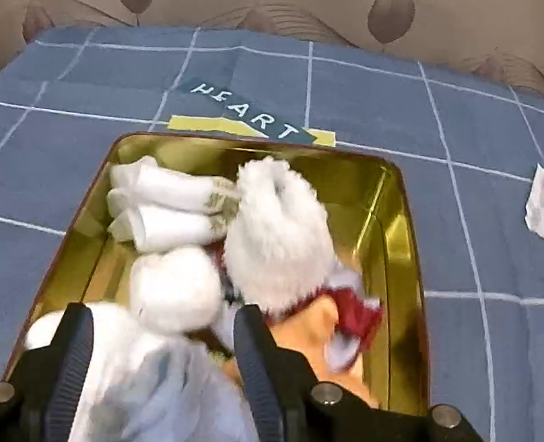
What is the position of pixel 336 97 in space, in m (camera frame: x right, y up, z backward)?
(0.061, 0.107, -0.357)

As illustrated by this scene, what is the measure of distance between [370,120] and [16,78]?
34.3 centimetres

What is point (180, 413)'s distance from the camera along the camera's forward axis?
0.407 ft

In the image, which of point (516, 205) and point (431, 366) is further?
point (516, 205)

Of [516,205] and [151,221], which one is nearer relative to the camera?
[151,221]

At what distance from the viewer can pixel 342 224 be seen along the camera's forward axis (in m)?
0.266

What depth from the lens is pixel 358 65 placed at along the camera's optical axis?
0.395 meters

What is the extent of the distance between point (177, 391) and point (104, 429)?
3.0 cm

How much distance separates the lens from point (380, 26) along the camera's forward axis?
40.6 cm

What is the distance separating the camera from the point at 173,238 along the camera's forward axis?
7.77 inches

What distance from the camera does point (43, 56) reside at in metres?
0.371

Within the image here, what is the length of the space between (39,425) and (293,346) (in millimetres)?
106

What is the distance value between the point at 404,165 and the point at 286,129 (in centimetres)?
9.8

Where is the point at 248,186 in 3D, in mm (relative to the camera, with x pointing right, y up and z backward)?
(-10, 15, -178)

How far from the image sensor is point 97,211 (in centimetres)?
21.4

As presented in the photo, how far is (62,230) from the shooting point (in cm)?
24.3

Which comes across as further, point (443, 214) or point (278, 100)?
point (278, 100)

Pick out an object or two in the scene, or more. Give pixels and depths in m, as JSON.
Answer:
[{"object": "fluffy white toy", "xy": [277, 240], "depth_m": 0.165}, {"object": "gold tin", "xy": [405, 223], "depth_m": 0.215}, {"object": "rolled white socks", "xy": [163, 203], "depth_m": 0.193}, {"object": "soft blue cloth", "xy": [176, 438], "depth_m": 0.120}, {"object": "white ball", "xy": [176, 287], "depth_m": 0.169}]
